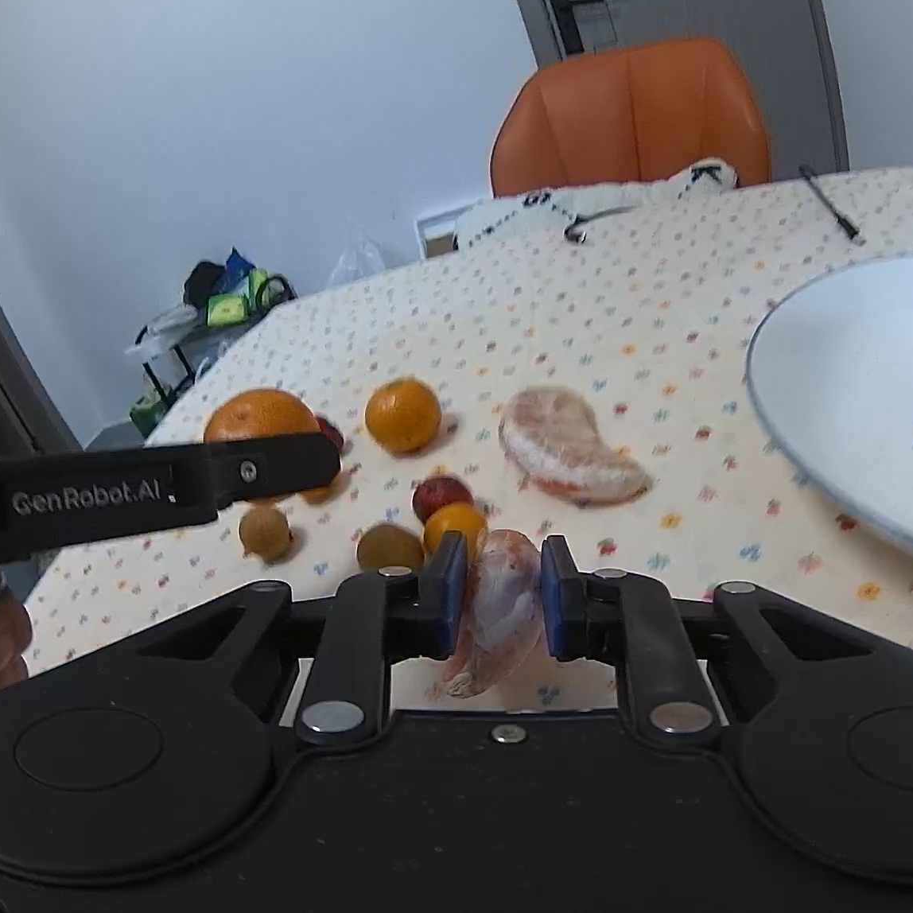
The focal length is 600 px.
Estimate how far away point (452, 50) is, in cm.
151.0
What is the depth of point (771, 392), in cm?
20.6
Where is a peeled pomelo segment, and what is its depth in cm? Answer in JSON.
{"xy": [503, 608], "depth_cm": 11.9}
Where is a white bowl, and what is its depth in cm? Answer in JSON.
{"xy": [888, 325], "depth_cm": 24.6}
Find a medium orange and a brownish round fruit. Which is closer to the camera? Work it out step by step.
Medium orange: at (403, 414), depth ~ 29.5 cm
Brownish round fruit: at (389, 545), depth ~ 21.8 cm
Depths: 21.8 < 29.5
Closer: brownish round fruit
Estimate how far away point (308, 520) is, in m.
0.283
